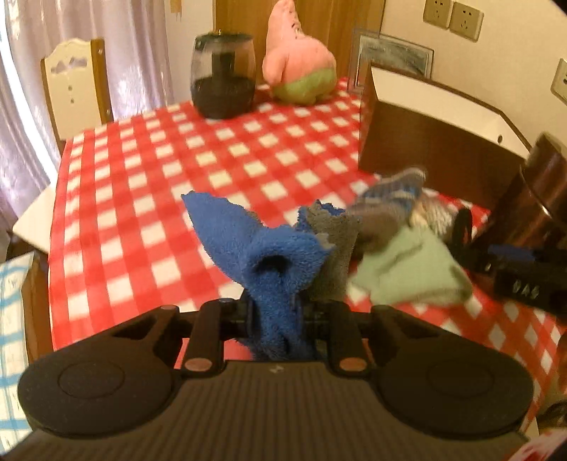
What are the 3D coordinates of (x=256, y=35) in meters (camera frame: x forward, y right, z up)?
(0.471, -0.049, 0.416)

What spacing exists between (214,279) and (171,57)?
114.4 centimetres

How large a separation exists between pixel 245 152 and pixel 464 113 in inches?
19.31

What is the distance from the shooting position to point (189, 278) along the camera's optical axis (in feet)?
0.822

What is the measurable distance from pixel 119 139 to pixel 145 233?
0.251 meters

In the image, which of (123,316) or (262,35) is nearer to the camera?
(123,316)

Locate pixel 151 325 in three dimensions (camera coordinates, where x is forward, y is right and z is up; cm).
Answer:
(8.2, -4.5, -3.5)

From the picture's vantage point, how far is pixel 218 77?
418 mm

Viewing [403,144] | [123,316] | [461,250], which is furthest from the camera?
[403,144]

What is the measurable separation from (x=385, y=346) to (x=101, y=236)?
0.318 m

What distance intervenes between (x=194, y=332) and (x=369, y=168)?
0.359m

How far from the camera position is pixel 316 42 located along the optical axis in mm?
440

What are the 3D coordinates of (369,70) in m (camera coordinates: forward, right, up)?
(0.406, 0.167, 0.283)

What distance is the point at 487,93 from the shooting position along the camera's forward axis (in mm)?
422

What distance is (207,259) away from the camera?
268 millimetres

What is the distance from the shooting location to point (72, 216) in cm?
28.3

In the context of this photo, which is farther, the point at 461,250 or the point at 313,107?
the point at 313,107

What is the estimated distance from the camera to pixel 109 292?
22.7 cm

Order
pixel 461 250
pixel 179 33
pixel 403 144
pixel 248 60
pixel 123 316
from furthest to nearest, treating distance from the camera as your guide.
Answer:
pixel 179 33 → pixel 248 60 → pixel 403 144 → pixel 461 250 → pixel 123 316

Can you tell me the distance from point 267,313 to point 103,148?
0.450 m

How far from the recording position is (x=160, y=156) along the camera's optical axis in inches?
14.92

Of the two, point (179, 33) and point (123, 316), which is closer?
point (123, 316)

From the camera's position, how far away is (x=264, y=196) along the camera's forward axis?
0.335 meters
